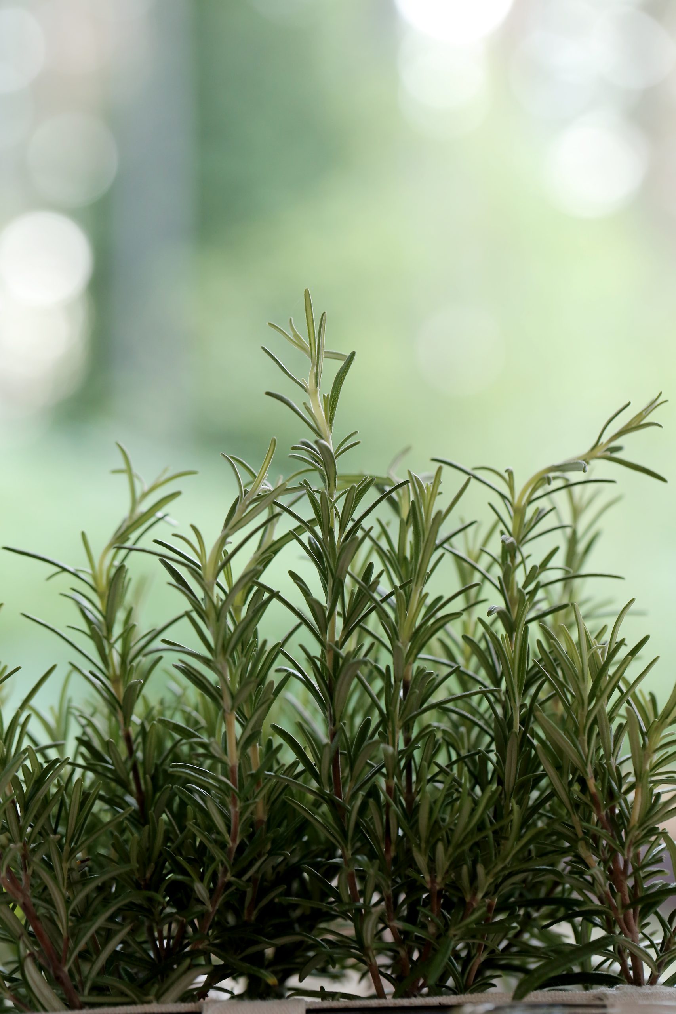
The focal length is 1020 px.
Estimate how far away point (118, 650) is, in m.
0.302
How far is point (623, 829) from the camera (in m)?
0.268
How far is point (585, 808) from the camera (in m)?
0.269
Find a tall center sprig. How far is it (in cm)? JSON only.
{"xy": [336, 605], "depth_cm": 25.8}
